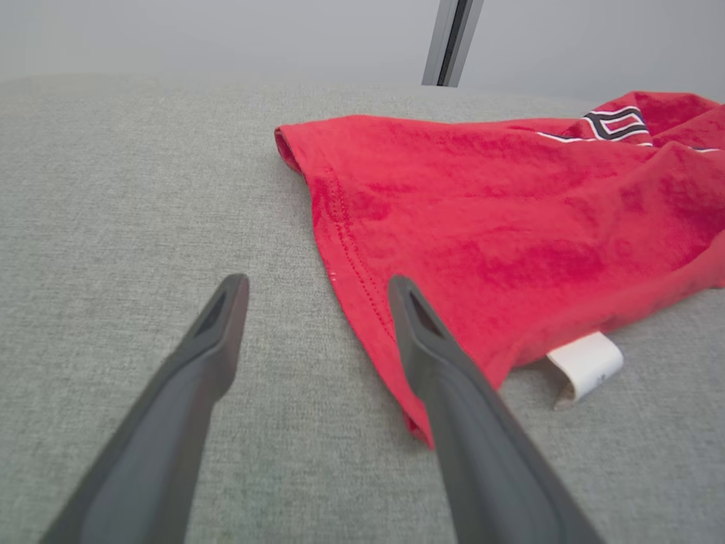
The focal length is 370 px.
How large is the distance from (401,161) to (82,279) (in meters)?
0.17

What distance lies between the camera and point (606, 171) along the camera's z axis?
8.37 inches

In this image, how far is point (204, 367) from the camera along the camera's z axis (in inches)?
2.85

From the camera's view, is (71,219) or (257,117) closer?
(71,219)

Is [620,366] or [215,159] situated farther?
[215,159]

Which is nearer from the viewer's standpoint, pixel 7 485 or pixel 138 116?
pixel 7 485

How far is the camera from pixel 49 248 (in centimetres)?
16.5

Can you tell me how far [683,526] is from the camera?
0.415ft

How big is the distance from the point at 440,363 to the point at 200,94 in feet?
1.11

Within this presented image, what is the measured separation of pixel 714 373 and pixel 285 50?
69.0 cm

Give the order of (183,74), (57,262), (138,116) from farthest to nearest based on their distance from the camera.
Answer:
1. (183,74)
2. (138,116)
3. (57,262)

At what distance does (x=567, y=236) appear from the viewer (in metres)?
0.18

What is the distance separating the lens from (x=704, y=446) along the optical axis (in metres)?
0.14

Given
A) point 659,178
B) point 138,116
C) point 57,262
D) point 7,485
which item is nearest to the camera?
point 7,485

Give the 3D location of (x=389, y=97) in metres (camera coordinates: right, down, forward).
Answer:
(0.025, -0.165, 0.348)

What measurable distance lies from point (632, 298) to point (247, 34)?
675mm

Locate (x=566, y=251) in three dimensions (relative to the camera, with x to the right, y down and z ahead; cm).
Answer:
(9.6, -1.0, 18.1)

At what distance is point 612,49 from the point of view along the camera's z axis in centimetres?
67.4

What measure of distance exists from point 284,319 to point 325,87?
0.931 ft

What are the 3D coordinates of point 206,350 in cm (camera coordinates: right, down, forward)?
(-3.2, 1.6, 7.5)

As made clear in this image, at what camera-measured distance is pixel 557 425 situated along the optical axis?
0.467 feet

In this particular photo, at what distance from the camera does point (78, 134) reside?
0.24 m

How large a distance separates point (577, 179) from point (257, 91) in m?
0.27
